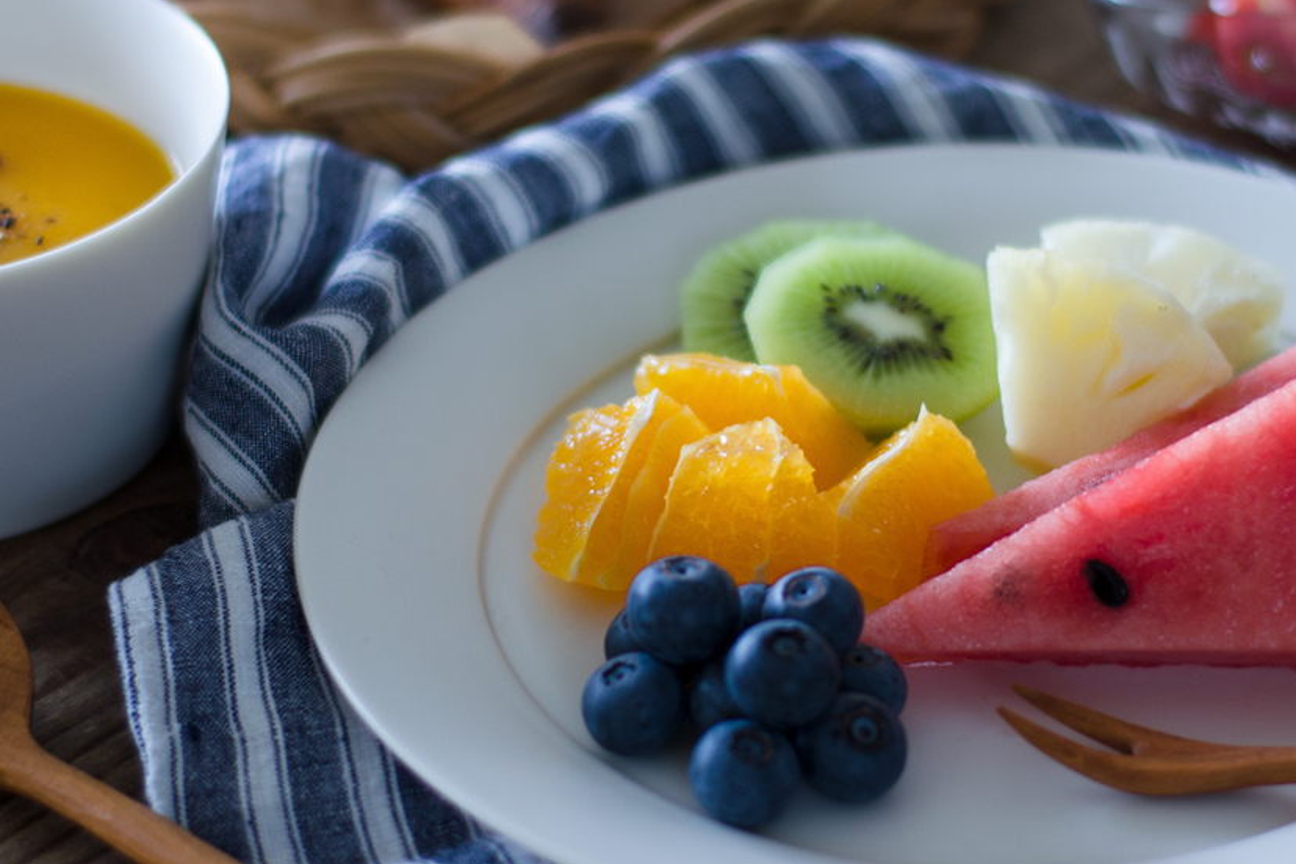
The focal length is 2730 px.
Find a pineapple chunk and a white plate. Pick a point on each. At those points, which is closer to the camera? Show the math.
Pineapple chunk: at (1090, 354), depth ≈ 50.4 cm
White plate: at (974, 783), depth ≈ 45.2 cm
Compare the depths: 45.2 < 50.4
Answer: white plate
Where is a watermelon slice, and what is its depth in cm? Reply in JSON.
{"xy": [1237, 551], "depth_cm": 47.6}
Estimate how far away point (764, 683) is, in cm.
43.7
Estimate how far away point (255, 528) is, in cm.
48.4
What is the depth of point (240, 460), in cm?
49.5
